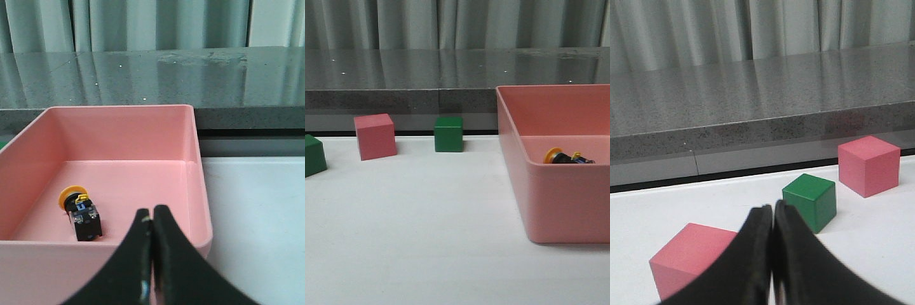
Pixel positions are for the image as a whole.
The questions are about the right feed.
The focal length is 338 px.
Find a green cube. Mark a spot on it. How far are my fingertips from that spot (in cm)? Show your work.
Where the fingertips would meet: pixel (771, 248), depth ≈ 11.6 cm
Green cube: pixel (811, 199), depth ≈ 39.3 cm
Forward = object depth − fingertip depth = 39.3 − 11.6 = 27.7 cm
Right of the fingertips ≈ 4.6 cm
Down from the fingertips ≈ 2.3 cm
Total distance = √(forward² + right² + down²) = √(27.7² + 4.6² + 2.3²) = 28.2 cm
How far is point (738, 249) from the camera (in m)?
0.08
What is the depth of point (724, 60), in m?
1.14
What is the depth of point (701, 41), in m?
1.09
